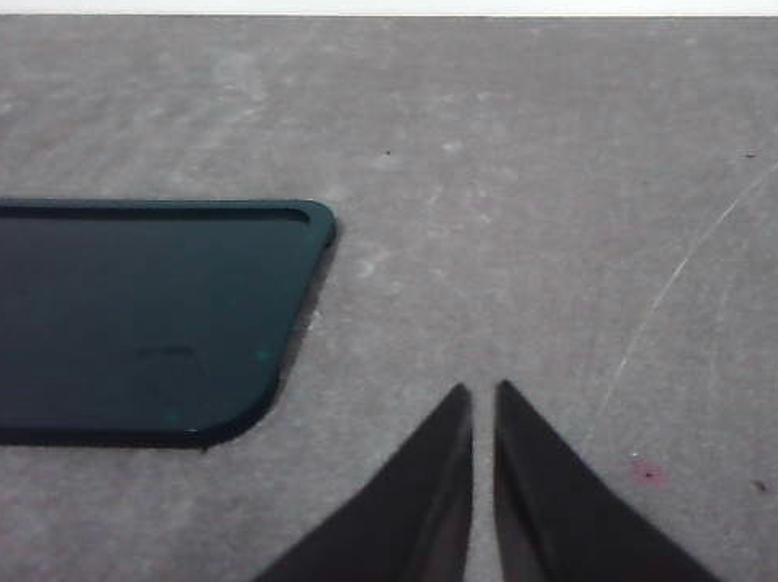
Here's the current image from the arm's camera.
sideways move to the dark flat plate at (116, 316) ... 0.160 meters to the left
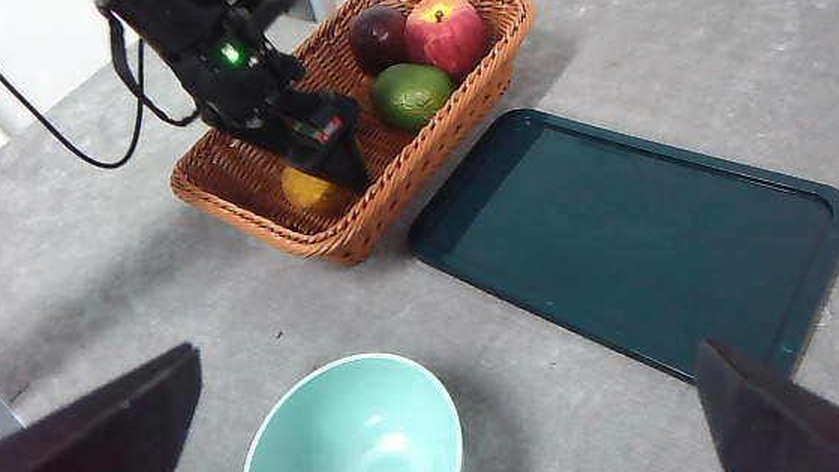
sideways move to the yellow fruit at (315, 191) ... 0.100 meters to the left
